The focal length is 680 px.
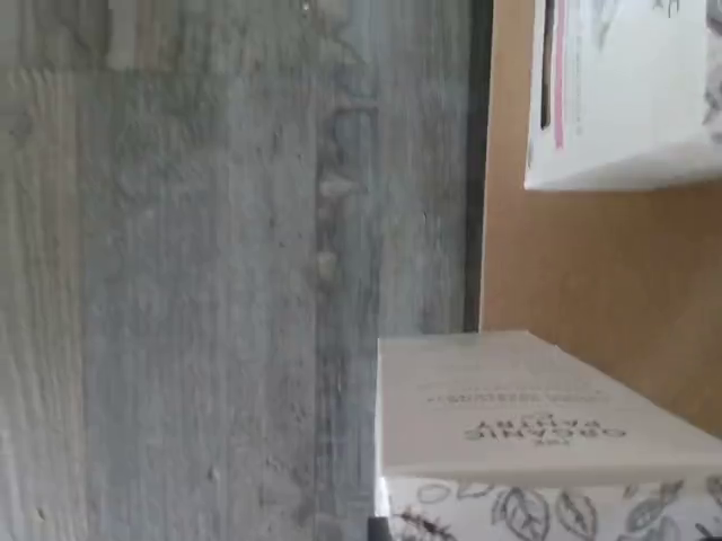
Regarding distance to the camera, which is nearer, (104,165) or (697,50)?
(697,50)

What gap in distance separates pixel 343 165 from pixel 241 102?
0.072 metres

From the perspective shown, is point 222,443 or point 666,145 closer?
point 666,145

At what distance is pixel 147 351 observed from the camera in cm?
42.6

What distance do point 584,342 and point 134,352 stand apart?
0.881 feet

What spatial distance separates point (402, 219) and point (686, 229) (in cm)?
16.2

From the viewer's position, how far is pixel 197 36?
413mm

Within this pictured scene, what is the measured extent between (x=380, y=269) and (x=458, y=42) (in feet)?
0.488

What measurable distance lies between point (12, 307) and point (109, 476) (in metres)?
0.120

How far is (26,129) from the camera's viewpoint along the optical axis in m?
0.411

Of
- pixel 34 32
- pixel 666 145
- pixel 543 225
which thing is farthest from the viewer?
pixel 34 32

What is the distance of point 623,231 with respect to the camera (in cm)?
36.1

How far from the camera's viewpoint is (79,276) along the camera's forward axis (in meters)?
0.420

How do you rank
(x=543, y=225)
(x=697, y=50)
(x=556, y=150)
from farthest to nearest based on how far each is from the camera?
(x=543, y=225) → (x=556, y=150) → (x=697, y=50)

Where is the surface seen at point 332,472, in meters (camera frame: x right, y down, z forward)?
(-0.025, 0.122, 0.438)

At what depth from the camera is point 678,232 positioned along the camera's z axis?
1.185ft

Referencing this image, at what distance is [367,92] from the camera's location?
422 millimetres

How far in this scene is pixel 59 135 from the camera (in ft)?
1.354

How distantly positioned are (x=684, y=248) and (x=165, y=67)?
315 mm

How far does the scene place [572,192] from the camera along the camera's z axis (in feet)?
1.179

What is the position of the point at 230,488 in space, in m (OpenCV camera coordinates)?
(-0.089, 0.131, 0.435)

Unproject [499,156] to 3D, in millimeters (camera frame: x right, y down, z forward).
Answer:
(68, -67, 359)

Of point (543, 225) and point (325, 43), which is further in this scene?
point (325, 43)
